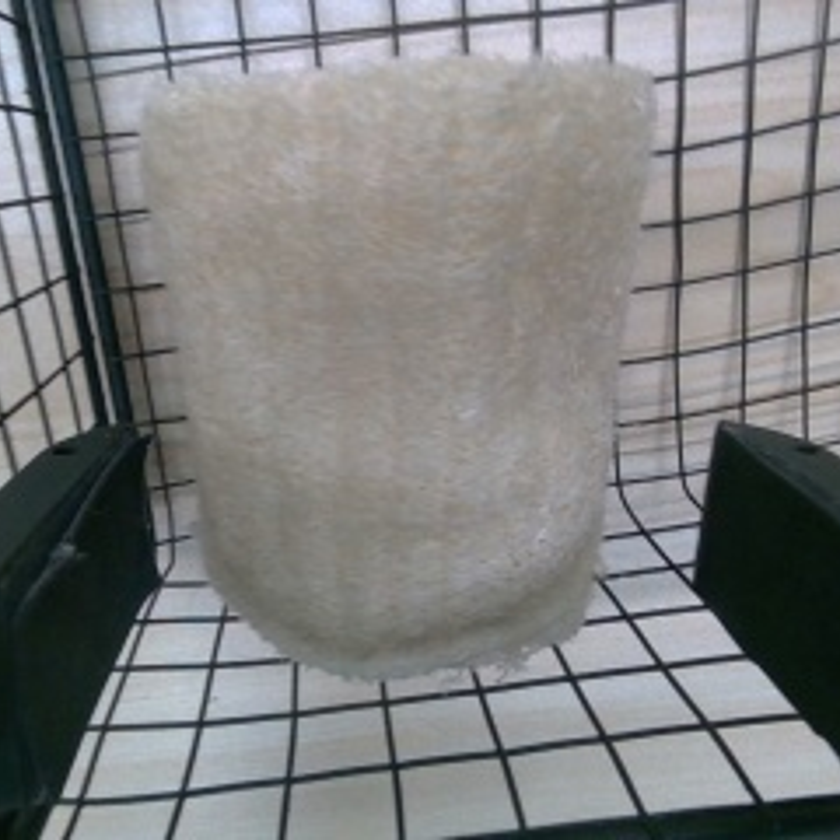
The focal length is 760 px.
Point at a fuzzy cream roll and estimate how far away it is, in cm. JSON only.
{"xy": [393, 204], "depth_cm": 7.6}
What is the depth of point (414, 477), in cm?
8.8
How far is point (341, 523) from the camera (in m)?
0.09
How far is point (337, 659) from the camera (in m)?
0.10
